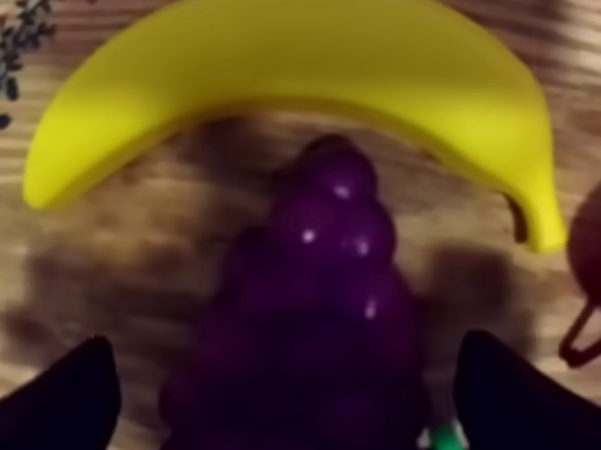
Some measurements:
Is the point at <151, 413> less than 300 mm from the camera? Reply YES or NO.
YES
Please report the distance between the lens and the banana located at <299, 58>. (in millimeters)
Approximately 105 mm
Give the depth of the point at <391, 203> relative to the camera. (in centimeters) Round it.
Approximately 14 cm
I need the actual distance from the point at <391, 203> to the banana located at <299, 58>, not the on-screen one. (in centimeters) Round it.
Approximately 5 cm
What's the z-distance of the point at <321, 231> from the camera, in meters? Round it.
Approximately 0.11 m
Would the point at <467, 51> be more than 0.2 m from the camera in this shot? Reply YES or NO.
NO
